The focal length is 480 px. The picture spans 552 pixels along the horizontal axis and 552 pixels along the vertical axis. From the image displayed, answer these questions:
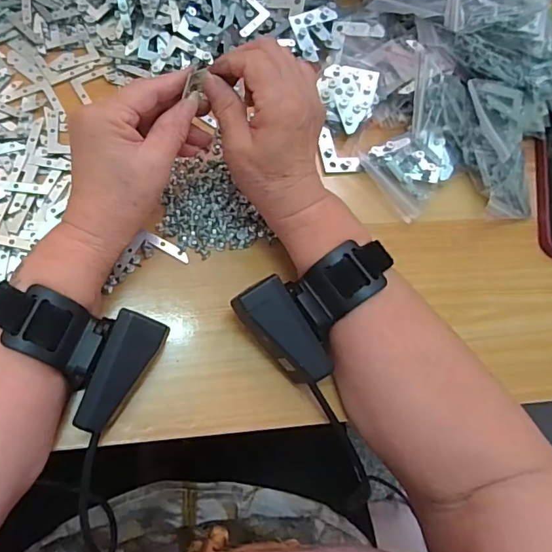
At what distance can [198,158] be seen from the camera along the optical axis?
36.9cm

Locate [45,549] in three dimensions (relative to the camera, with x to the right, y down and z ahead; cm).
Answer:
(-18.4, 21.5, 38.4)

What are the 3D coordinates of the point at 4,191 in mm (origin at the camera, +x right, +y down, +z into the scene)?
(-195, -60, 313)

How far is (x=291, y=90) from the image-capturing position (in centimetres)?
28.6

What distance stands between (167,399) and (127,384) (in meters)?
0.045

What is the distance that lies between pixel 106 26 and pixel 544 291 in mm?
427

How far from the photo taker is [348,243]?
0.312m

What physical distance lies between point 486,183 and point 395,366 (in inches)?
7.98

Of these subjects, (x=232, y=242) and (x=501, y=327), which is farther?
(x=501, y=327)

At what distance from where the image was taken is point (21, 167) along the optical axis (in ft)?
1.059

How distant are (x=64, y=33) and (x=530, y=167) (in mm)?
433

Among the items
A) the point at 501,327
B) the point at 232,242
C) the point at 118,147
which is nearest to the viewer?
the point at 118,147

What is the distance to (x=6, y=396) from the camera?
0.238 m

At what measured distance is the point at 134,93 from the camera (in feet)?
0.836

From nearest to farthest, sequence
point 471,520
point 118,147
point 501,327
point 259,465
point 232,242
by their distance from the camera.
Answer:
1. point 118,147
2. point 471,520
3. point 232,242
4. point 501,327
5. point 259,465

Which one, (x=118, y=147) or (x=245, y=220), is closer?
(x=118, y=147)

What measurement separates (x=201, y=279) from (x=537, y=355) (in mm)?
261

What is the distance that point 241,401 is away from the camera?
324 mm

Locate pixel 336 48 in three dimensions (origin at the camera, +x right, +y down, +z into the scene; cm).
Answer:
(5.5, -21.0, 42.9)

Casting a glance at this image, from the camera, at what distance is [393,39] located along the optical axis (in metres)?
0.428

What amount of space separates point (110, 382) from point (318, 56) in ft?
1.090

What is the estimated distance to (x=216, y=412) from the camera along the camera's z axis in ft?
1.040
